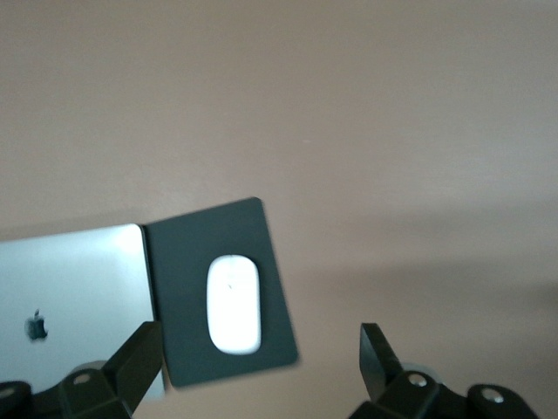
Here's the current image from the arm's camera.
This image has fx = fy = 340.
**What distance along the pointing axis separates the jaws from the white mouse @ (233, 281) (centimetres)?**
22.1 centimetres

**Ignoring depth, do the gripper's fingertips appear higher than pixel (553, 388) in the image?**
yes

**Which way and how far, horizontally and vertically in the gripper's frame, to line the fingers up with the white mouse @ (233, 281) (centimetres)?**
left: 4.6 centimetres and down: 3.5 centimetres

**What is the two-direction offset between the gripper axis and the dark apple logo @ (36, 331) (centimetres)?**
left: 29.2 centimetres and down: 10.4 centimetres

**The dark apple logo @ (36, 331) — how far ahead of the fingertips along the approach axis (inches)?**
9.4 inches

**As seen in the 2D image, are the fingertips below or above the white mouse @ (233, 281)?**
below

